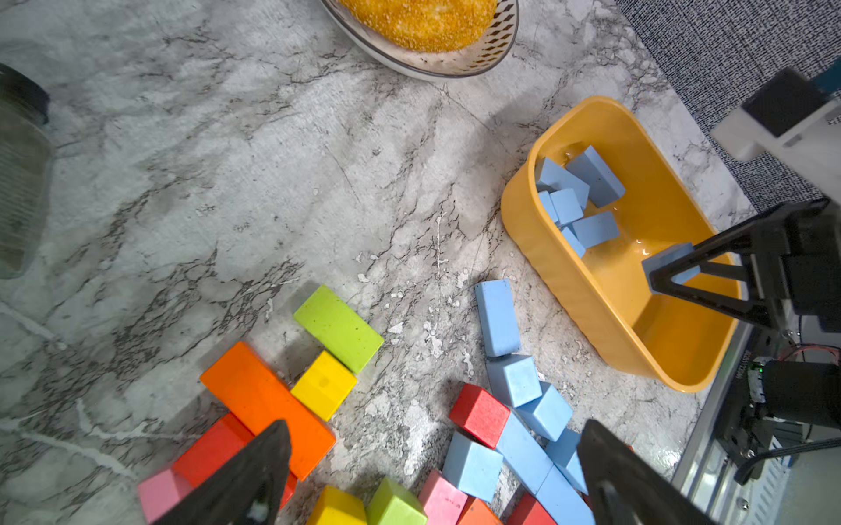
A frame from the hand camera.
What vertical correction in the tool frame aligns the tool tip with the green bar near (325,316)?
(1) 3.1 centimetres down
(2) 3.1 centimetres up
(1)
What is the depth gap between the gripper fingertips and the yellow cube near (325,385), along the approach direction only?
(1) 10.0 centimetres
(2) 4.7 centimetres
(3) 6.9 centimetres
(3)
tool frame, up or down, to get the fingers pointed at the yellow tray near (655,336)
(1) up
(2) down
(2)
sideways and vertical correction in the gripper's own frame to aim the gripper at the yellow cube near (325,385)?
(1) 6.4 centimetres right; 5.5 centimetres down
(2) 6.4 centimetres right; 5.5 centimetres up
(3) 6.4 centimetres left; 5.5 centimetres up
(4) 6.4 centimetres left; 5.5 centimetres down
(4)
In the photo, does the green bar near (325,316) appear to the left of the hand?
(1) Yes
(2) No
(1)
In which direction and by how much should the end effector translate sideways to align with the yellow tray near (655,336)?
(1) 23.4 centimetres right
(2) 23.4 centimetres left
(1)
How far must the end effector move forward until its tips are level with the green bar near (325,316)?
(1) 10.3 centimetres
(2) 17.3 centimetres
(1)
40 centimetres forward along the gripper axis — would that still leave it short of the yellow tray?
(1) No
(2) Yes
(1)
